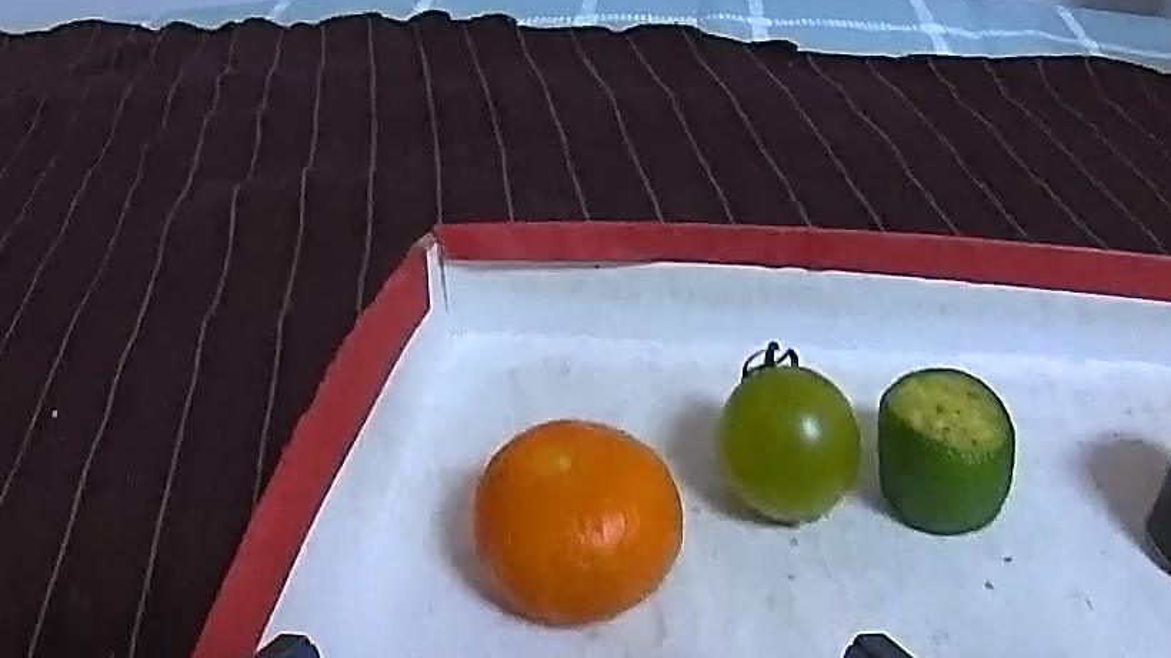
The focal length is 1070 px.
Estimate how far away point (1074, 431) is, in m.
0.26
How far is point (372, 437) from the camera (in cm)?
24.6
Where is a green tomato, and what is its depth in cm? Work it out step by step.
Pixel: (788, 430)
Endpoints: (728, 398), (849, 490)
Apparent size = √((849 − 728)² + (490 − 398)²) = 152 px
Physical size ≈ 3.4 cm
Distance = focal length × physical size ÷ apparent size = 1070 × 3.4 ÷ 152 = 23.9 cm
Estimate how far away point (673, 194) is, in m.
0.37
